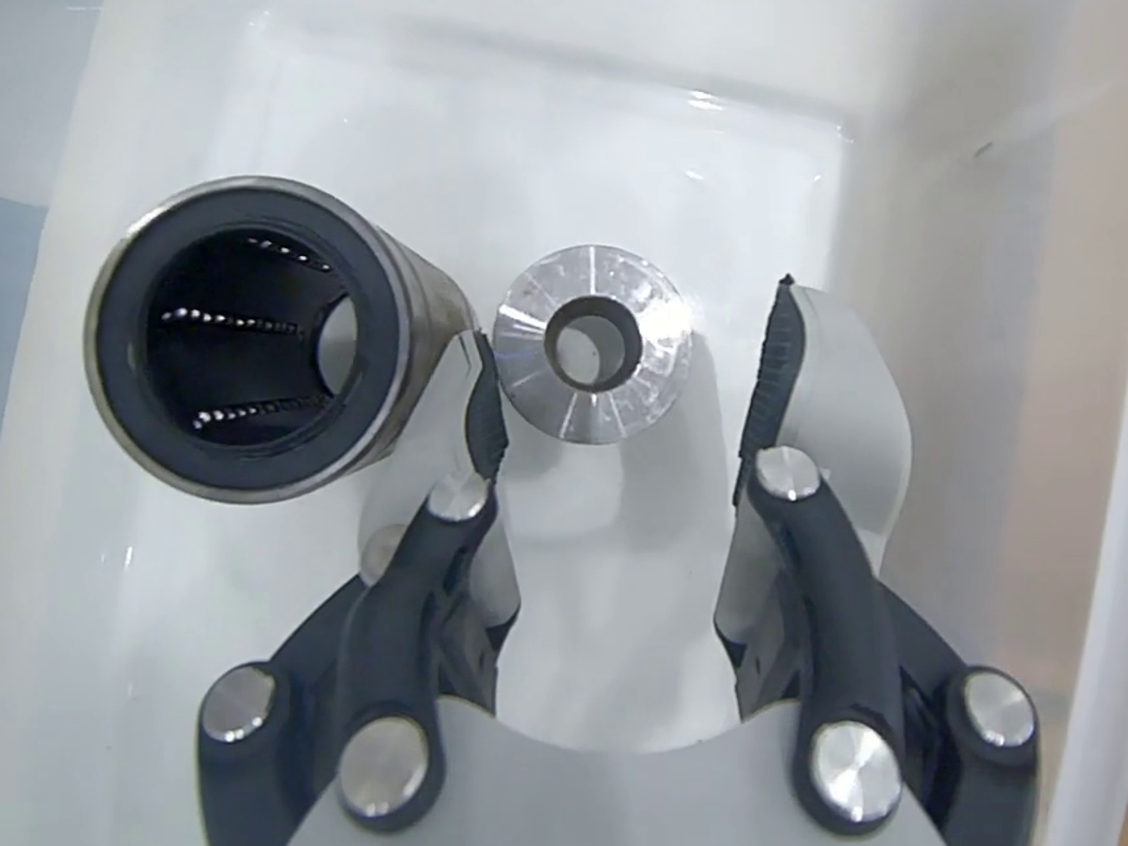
[request] Exceeds 92 mm in width: the small silver bushing located at (588, 392)? Write 1 for yes and 0 for no.
[reply] 0
[request] From the small silver bushing located at (588, 392), how far is the dark-bored linear bearing located at (248, 336)? I need it in mm. Leave out the unit.
[reply] 70
